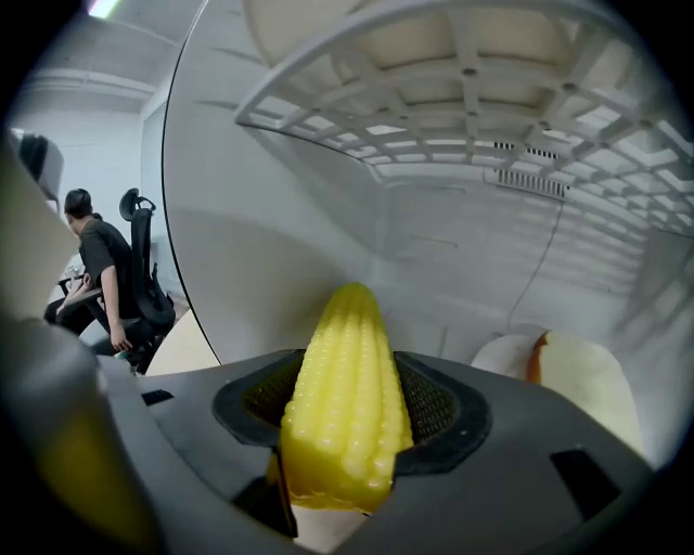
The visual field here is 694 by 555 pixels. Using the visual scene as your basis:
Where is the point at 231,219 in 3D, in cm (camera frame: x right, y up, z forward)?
(-6.6, 3.1, 7.9)

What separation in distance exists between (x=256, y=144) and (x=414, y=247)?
17.4 cm

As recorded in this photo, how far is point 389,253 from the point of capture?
19.8cm

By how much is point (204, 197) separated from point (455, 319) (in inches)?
8.85

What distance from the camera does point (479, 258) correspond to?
14.2 cm

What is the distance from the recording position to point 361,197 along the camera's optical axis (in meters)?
0.163

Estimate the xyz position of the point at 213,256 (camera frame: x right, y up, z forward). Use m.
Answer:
(-0.075, 0.010, 0.076)

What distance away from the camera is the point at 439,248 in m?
0.164

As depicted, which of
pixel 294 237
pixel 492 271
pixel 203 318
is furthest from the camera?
pixel 492 271

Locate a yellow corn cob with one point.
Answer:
(346,403)

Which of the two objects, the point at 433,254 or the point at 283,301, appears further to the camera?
the point at 433,254

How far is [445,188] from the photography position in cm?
14.5

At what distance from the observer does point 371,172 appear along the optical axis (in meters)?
0.163

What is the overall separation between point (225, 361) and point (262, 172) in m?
0.129

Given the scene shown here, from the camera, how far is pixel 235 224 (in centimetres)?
8.2

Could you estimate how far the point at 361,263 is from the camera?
0.193 meters

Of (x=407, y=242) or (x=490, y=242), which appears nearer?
(x=490, y=242)

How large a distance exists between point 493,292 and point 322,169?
0.663 ft
